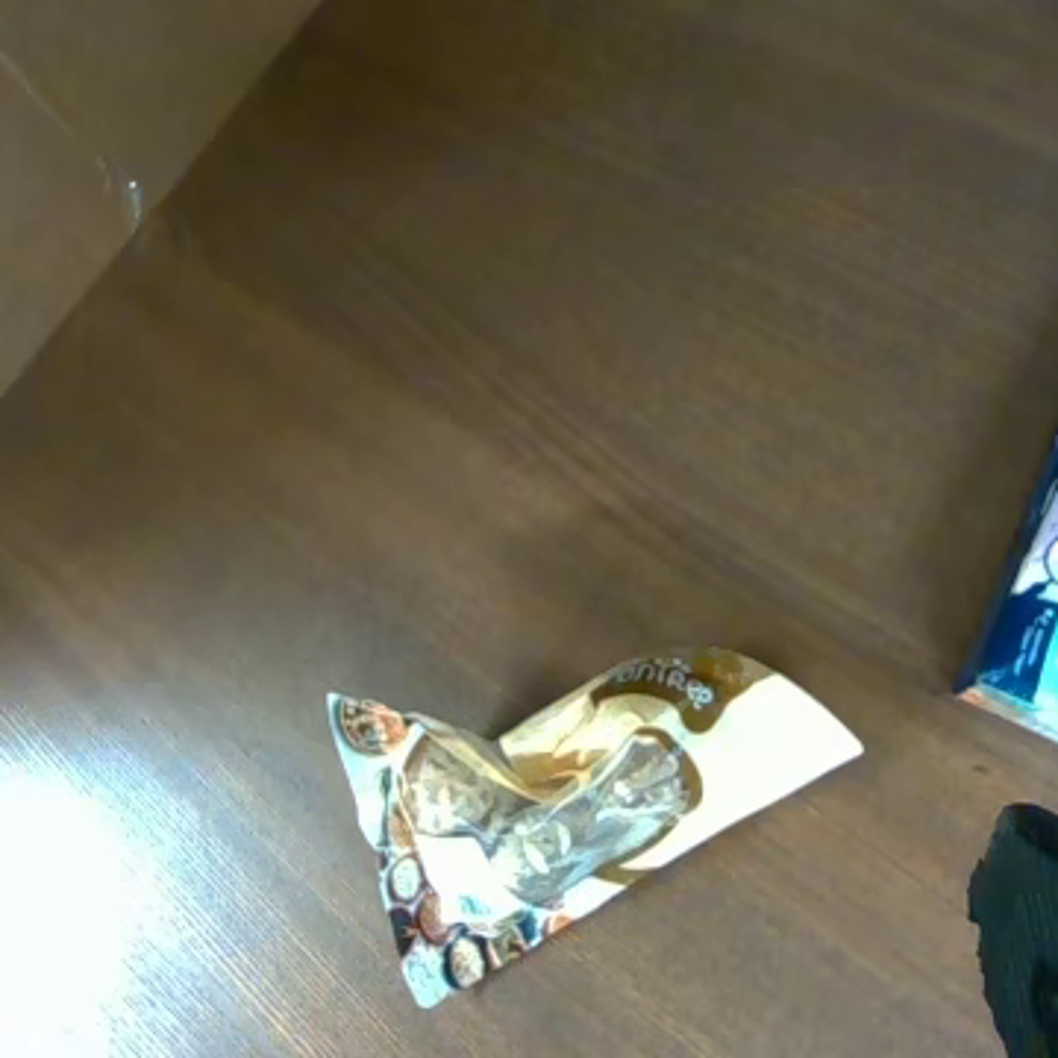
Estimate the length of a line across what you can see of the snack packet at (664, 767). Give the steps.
Physical span ≈ 19.9 cm
Opposite edges: (377, 852), (834, 718)
Apparent span = sqrt((834 - 377)^2 + (852 - 718)^2) = 476 px
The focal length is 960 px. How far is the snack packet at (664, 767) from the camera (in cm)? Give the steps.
Depth = focal length * physical span / apparent span = 960 * 19.9 / 476 = 40.1 cm
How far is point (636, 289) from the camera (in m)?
0.503
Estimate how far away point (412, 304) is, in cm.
53.1
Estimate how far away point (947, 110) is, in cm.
49.3
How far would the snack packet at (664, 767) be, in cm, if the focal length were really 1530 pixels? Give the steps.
Depth = focal length * physical span / apparent span = 1530 * 19.9 / 476 = 64.0 cm
